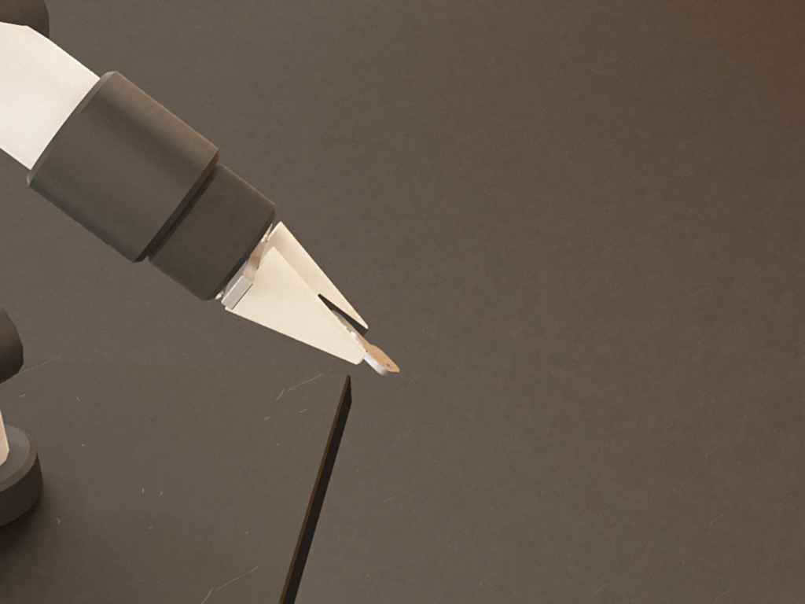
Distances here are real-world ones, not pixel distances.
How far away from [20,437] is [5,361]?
8.2 centimetres

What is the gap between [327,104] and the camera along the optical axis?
328.2 centimetres

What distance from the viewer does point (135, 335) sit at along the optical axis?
247.4 cm

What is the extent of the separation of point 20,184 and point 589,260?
1206mm

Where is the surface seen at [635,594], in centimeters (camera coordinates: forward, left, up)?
(189.0, -30.7, -38.5)

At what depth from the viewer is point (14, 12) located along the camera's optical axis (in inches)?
24.42

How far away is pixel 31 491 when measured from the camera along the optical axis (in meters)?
0.976

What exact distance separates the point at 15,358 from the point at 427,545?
112.5cm

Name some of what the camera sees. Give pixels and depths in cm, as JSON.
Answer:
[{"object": "key", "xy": [372, 351], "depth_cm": 66.8}]

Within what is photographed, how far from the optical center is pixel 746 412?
7.294 feet

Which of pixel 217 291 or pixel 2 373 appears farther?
pixel 2 373

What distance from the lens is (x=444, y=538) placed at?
6.555ft

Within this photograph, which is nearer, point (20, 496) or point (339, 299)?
point (339, 299)

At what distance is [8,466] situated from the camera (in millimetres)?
968

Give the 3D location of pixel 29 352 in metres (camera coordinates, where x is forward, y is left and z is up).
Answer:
(2.439, 0.634, -0.086)

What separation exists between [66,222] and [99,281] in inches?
10.04

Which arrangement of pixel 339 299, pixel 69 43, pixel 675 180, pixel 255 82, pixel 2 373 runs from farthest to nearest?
pixel 69 43, pixel 255 82, pixel 675 180, pixel 2 373, pixel 339 299

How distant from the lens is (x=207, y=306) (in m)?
2.548
